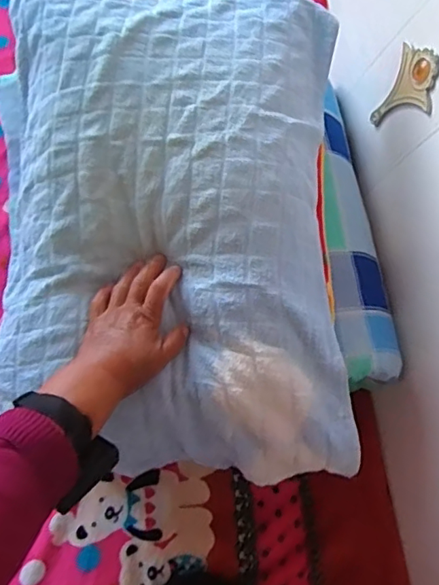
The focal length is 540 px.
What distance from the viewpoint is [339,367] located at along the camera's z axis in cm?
55.4

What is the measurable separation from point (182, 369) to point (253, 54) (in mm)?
367

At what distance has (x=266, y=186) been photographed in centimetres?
55.8

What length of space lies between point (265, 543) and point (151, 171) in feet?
1.638

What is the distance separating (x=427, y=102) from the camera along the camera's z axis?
62.1 centimetres

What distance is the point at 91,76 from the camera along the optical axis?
59.2cm

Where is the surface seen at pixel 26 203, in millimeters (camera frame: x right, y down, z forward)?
(-223, -104, 627)

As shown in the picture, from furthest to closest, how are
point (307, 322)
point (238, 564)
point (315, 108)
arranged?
point (238, 564)
point (315, 108)
point (307, 322)

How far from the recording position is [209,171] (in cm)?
55.9

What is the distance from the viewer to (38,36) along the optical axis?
0.631 metres

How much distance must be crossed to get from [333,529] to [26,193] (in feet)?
1.895

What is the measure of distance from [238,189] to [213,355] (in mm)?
174

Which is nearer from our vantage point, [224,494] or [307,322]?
[307,322]

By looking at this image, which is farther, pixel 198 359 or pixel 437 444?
pixel 437 444

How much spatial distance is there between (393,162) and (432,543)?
49.0cm

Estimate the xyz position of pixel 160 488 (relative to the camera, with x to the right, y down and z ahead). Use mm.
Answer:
(-79, 265, 753)

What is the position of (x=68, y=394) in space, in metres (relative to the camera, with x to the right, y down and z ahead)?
(-0.128, 0.086, 0.470)

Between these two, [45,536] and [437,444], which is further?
[45,536]

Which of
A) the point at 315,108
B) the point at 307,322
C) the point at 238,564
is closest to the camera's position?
the point at 307,322

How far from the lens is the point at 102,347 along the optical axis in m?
0.528

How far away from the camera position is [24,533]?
1.373 feet

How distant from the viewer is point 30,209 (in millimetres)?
617

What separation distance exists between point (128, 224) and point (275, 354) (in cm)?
21.4
